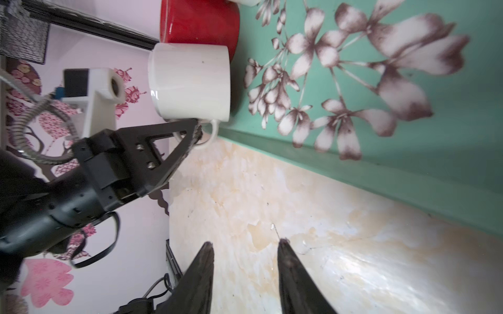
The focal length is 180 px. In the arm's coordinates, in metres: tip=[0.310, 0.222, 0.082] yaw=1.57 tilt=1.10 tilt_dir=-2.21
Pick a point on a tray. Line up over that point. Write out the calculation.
Tray: at (408, 176)
Spot straight below the gripper: (326, 229)
Gap right in the picture ~ 0.051 m
Gap up in the picture ~ 0.038 m
Picture right, in the arm's axes = (cos(yaw), sin(yaw)) = (cos(1.57), sin(1.57)) = (0.001, 1.000)
Picture up, in the arm's axes = (-sin(yaw), cos(yaw)) = (-1.000, 0.001)
Move = gap right * picture right + gap up * picture up = 0.051 * (0.001, 1.000) + 0.038 * (-1.000, 0.001) = (-0.038, 0.051) m
Goal = tip + move = (0.310, 0.222) + (-0.038, 0.051) = (0.272, 0.273) m
Distance to move = sqrt((-0.038)**2 + 0.051**2) = 0.064 m
Lined up before moving (within 0.02 m)? 0.064 >= 0.02, so no
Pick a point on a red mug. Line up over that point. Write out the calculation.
Red mug: at (199, 21)
Spot straight below the gripper: (326, 229)
Gap right in the picture ~ -0.104 m
Gap up in the picture ~ 0.199 m
Picture right, in the arm's axes = (cos(yaw), sin(yaw)) = (cos(1.57), sin(1.57)) = (0.001, 1.000)
Picture up, in the arm's axes = (-sin(yaw), cos(yaw)) = (-1.000, 0.001)
Move = gap right * picture right + gap up * picture up = -0.104 * (0.001, 1.000) + 0.199 * (-1.000, 0.001) = (-0.199, -0.104) m
Goal = tip + move = (0.310, 0.222) + (-0.199, -0.104) = (0.111, 0.118) m
Distance to move = sqrt((-0.199)**2 + (-0.104)**2) = 0.225 m
Lined up before moving (within 0.02 m)? 0.225 >= 0.02, so no
